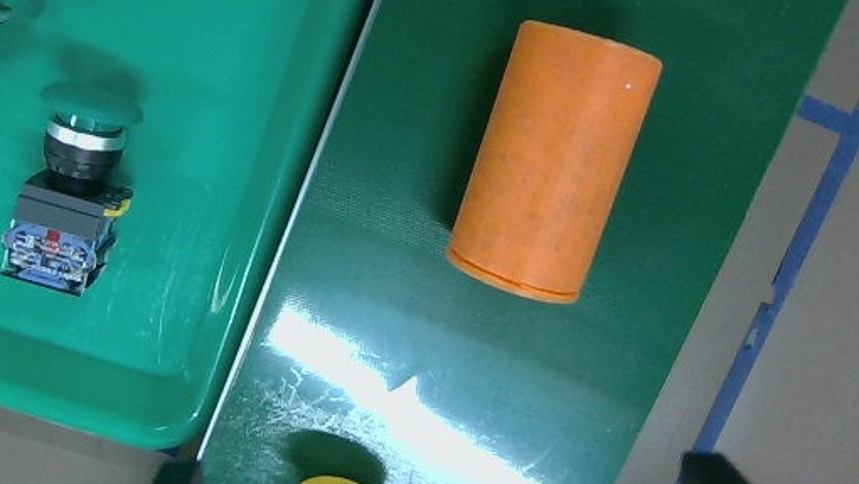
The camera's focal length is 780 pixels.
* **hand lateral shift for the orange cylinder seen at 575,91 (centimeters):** right: 4.6
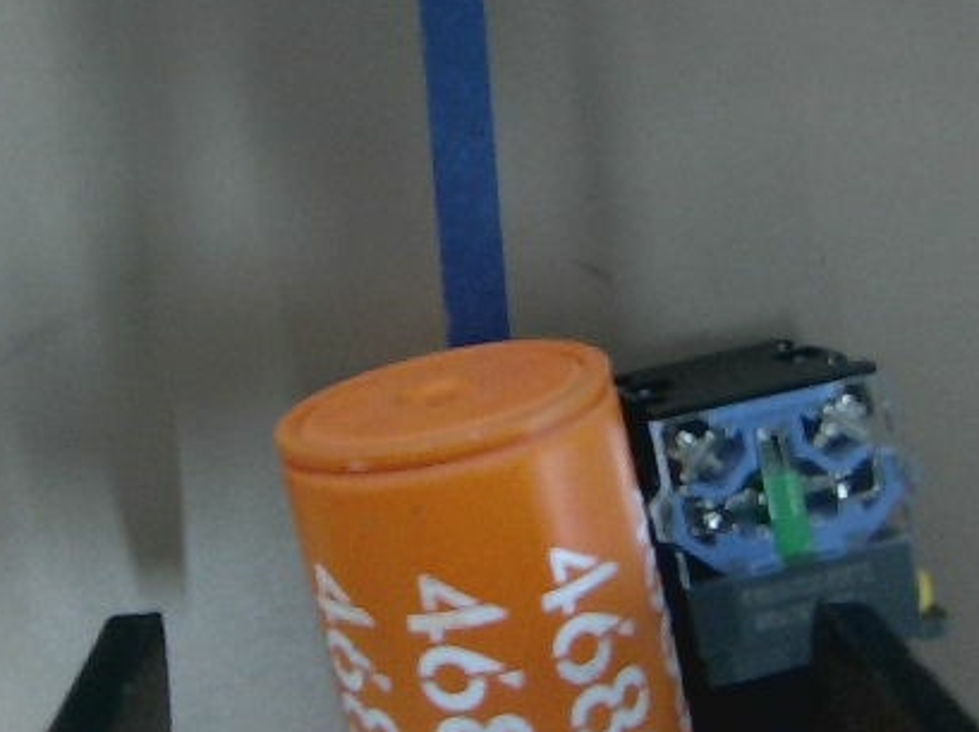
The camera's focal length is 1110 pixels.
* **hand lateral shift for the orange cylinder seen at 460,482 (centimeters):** left: 0.5
